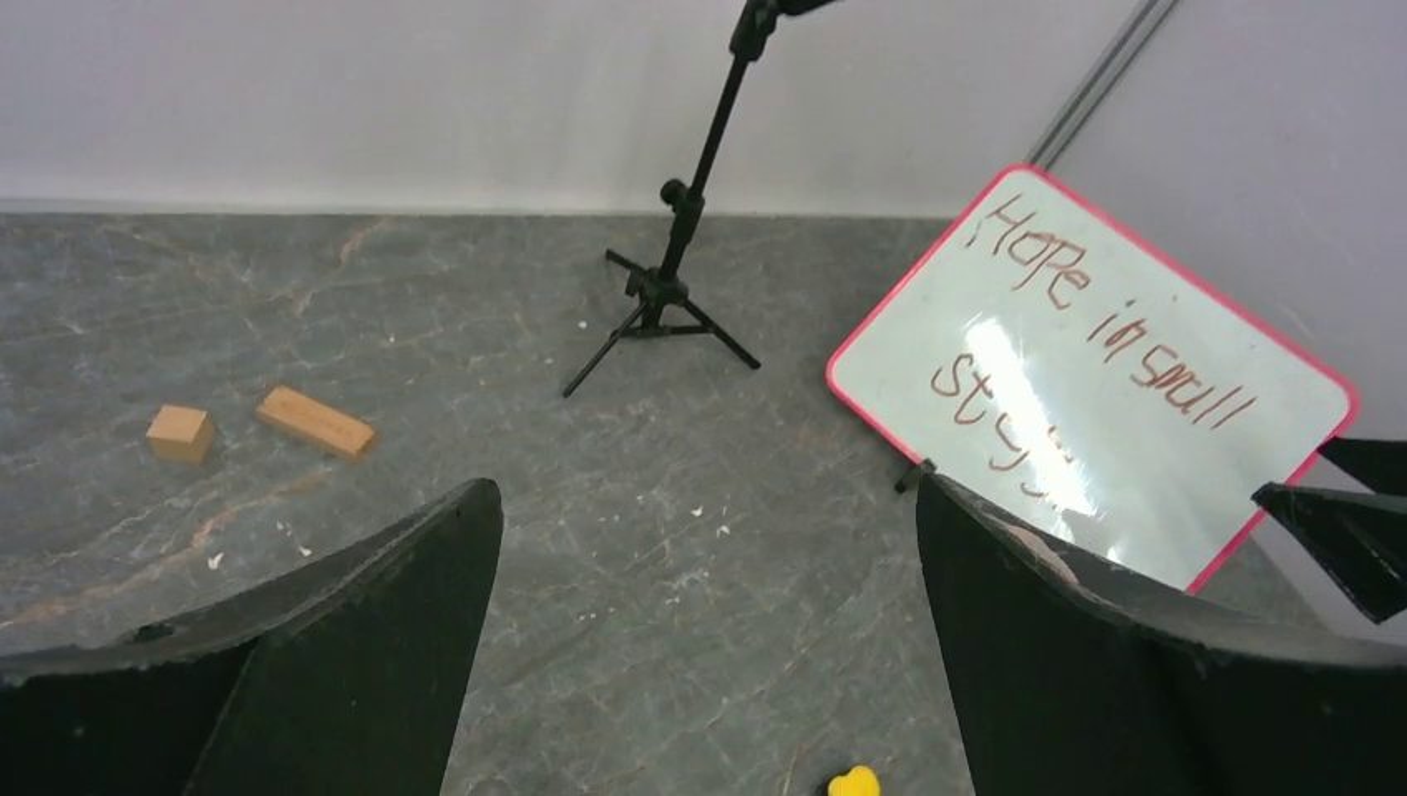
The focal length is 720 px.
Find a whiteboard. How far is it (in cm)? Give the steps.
Position in the image: (1052, 365)
Endpoints: (912, 270), (1258, 510)
Apparent size = √((1258 - 912)² + (510 - 270)²) = 421 px
Physical size ≈ 34.3 cm
Depth = focal length · physical size / apparent size = 720 · 34.3 / 421 = 58.7 cm
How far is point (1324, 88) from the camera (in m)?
0.697
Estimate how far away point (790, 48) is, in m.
0.700
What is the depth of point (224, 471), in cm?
46.1
